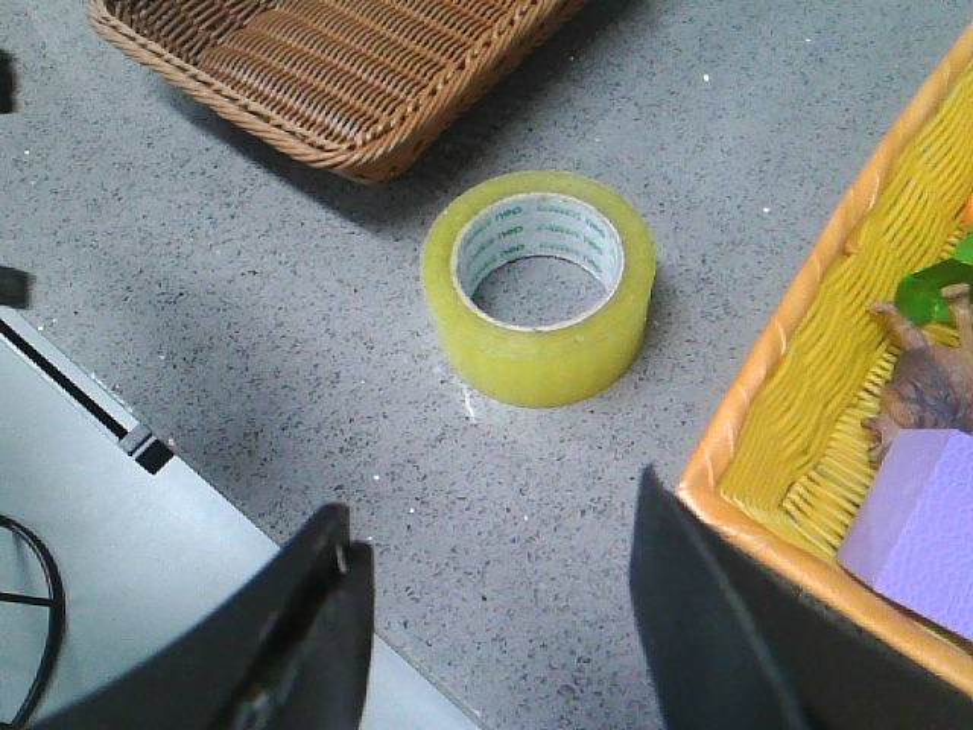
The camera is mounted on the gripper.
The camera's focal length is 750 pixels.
Query: Working right-to-left across the frame, which of the yellow tape and the purple block located at (906, 546) gets handled last, the yellow tape or the purple block located at (906, 546)?
Result: the yellow tape
Query: Left or right: which direction should I push the purple block located at (906, 546) to close its gap with the photo's centre line?
Result: left
Query: If the screen darkens row by row starting at the bottom, which of the purple block located at (906, 546) or the yellow tape goes dark first?
Result: the purple block
Query: Counting pixel rows from the top of the image, which of the purple block located at (906, 546) or the yellow tape has the lower row index?
Result: the yellow tape
